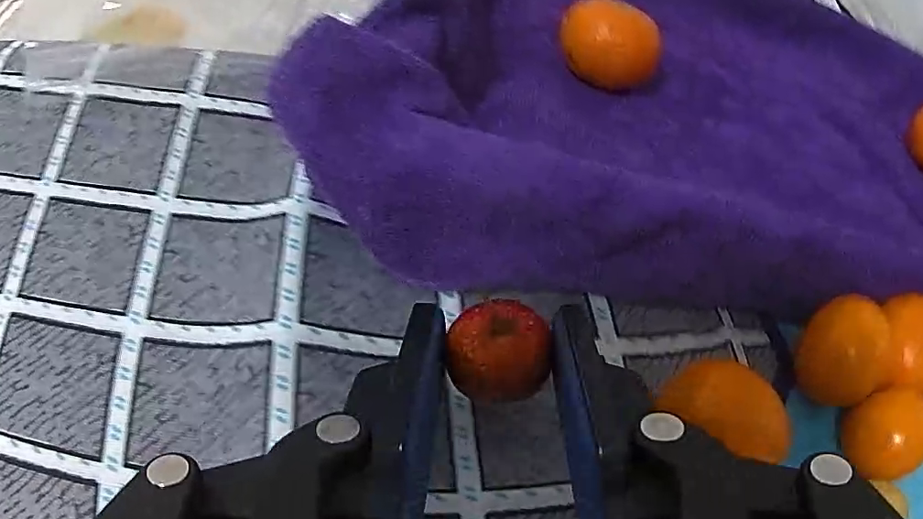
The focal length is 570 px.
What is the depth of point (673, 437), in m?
0.07
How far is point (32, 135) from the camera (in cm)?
13.8
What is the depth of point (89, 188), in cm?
13.6
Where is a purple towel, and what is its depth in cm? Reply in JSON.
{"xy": [757, 176], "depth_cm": 20.9}
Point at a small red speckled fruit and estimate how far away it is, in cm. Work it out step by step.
Position in the image: (497, 345)
Endpoints: (498, 299), (498, 401)
Size in the image = 401 − 299 = 102 px
True size ≈ 2.0 cm
Distance = focal length × true size / size in the image = 570 × 2.0 / 102 = 11.2 cm
